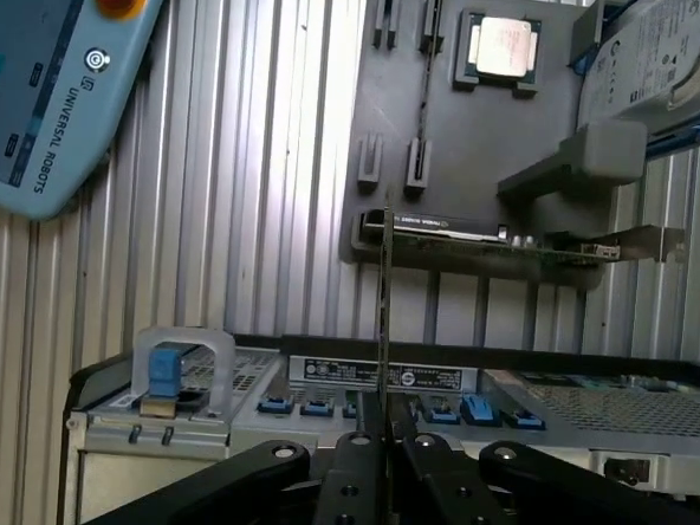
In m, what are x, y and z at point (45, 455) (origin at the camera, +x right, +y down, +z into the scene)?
(-0.244, 0.155, 0.362)

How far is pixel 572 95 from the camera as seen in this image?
0.365 metres

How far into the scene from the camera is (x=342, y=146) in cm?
37.0

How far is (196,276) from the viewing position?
36.7cm

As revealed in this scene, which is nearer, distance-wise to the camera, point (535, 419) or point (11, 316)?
point (535, 419)

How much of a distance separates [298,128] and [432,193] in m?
0.117

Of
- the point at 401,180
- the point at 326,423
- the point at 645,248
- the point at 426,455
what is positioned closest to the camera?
the point at 426,455

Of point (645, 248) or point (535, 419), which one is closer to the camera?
point (535, 419)

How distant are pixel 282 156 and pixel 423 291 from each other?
0.155m

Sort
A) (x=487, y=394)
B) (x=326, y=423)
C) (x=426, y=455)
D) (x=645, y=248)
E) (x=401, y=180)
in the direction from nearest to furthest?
(x=426, y=455) → (x=326, y=423) → (x=645, y=248) → (x=487, y=394) → (x=401, y=180)

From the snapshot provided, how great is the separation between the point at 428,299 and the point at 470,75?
0.570ft

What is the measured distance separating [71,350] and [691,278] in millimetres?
500

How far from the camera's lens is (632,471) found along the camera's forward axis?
0.653 ft

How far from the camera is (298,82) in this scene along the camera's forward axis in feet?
1.213

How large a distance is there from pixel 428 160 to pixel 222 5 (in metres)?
0.205

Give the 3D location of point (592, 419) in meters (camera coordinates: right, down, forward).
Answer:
(0.128, 0.082, 0.242)

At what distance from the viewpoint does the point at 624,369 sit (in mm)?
354

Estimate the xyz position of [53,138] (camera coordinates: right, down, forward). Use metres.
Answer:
(-0.213, -0.089, 0.332)

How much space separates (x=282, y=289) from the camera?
0.368 meters

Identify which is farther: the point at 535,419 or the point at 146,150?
the point at 146,150

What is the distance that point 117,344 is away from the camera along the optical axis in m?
0.364

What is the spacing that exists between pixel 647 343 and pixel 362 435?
1.141 feet

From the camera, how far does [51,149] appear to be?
332 millimetres
